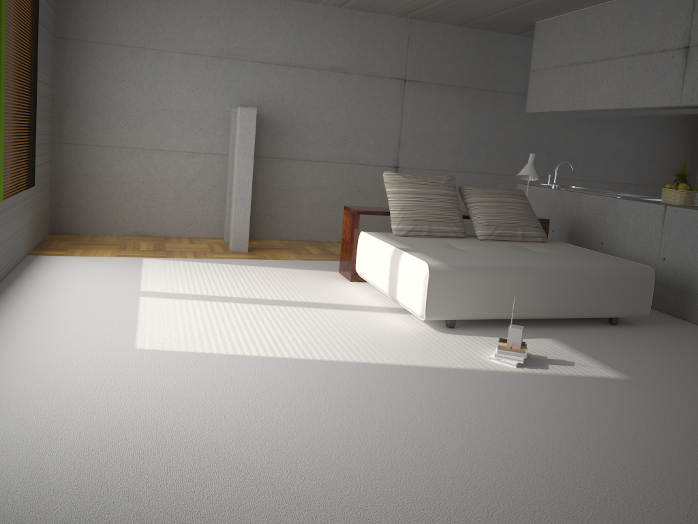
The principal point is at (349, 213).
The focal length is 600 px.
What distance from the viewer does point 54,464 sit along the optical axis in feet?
7.77

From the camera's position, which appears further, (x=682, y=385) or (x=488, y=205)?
(x=488, y=205)

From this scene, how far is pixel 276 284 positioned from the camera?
18.5 feet

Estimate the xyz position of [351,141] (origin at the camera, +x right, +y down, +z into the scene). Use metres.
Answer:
(0.03, -0.99, 8.30)

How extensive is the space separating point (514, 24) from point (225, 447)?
7.15 m

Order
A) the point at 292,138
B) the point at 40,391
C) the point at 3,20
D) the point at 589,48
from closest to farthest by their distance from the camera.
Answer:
the point at 40,391 → the point at 3,20 → the point at 589,48 → the point at 292,138

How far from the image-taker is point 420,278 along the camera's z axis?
14.8 feet

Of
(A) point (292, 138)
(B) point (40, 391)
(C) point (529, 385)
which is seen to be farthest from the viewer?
(A) point (292, 138)

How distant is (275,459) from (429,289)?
218cm

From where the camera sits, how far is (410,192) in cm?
588

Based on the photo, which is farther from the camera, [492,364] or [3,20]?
[3,20]

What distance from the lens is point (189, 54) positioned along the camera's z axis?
296 inches

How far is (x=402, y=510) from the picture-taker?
88.9 inches

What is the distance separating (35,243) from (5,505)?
4.83 m

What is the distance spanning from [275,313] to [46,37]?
4161 mm

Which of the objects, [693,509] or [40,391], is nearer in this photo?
[693,509]

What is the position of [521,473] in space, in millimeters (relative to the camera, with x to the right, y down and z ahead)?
(744, 1116, 2596)

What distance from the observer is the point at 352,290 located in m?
5.61

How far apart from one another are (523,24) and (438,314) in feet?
16.9

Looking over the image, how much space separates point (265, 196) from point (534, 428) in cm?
556

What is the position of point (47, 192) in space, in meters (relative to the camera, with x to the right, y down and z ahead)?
(-3.48, -0.24, 6.96)

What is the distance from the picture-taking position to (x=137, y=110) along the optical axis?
24.3 ft

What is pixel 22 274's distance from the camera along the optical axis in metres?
5.23
